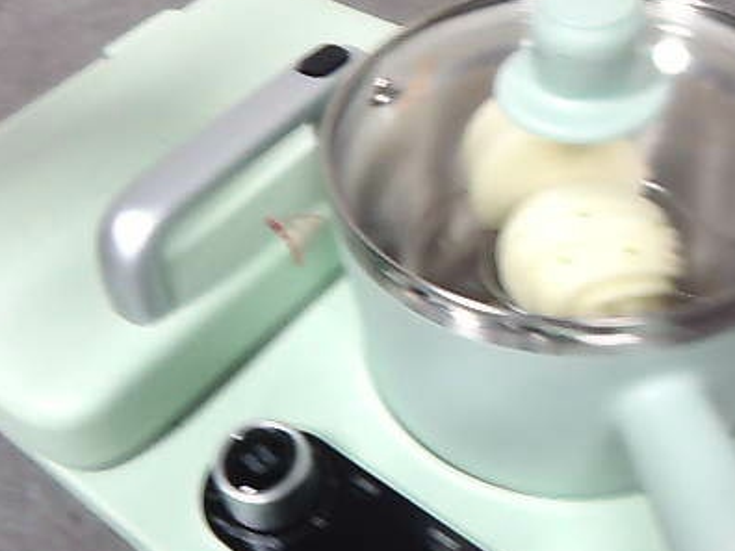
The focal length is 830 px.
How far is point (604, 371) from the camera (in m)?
0.22
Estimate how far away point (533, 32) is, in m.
0.23
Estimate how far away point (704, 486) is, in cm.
21.2
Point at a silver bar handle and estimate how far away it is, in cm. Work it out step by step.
Pixel: (169, 188)
Opposite edges: (110, 300), (280, 72)
Size in pixels = sqrt((280 - 110)^2 + (300 - 72)^2) = 284 px
Real size ≈ 10.6 cm
Depth = focal length * real size / size in pixels = 830 * 10.6 / 284 = 31.0 cm
